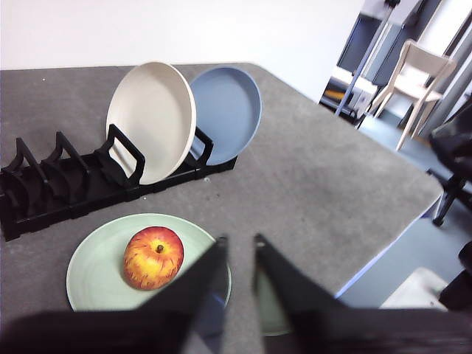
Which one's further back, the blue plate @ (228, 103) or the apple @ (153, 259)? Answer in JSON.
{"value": "blue plate"}

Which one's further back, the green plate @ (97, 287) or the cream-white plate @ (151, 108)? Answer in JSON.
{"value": "cream-white plate"}

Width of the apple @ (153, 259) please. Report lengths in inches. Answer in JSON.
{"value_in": 2.7}

